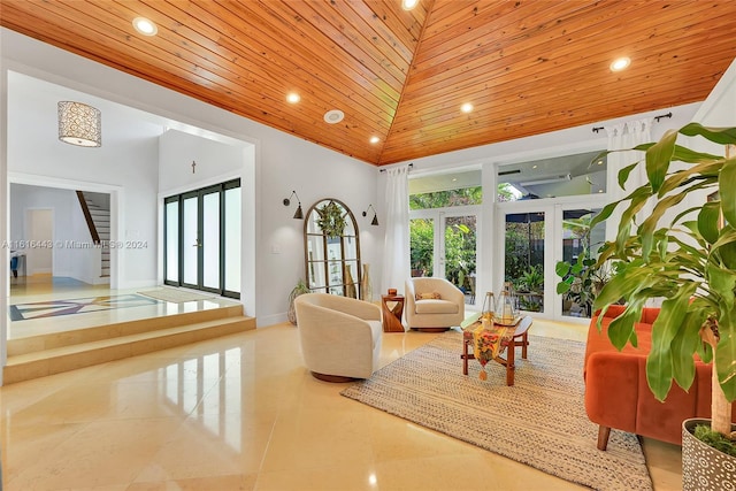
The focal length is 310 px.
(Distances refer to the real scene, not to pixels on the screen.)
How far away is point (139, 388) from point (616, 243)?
3292 mm

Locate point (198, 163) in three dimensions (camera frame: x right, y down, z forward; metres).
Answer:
(-3.16, -1.52, 5.85)

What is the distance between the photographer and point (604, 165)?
4.45 meters

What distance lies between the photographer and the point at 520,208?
16.6 ft

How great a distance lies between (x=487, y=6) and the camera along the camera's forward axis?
3.01 meters

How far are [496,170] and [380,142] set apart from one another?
6.67ft

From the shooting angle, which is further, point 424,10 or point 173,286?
point 173,286

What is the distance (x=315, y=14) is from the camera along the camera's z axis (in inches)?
117

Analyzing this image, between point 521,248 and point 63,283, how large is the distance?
30.6ft

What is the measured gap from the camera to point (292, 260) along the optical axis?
15.8 feet

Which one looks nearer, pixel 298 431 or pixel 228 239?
pixel 298 431

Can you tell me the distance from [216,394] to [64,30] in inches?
130

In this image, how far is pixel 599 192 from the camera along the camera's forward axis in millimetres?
4465

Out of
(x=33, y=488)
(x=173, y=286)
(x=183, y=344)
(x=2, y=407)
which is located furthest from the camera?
(x=173, y=286)

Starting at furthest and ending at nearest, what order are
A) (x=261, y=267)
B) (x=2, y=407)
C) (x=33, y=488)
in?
(x=261, y=267), (x=2, y=407), (x=33, y=488)

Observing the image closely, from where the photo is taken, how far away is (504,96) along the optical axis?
13.5 feet

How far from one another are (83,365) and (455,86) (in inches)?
201

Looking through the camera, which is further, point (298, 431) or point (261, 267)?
point (261, 267)

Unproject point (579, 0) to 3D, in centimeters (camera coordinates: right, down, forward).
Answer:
(192, -223, 285)

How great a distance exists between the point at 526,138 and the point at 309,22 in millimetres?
3527

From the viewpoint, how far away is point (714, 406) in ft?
4.04

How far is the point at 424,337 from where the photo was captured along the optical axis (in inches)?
157

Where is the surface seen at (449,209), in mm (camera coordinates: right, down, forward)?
(1469, -646, 5691)
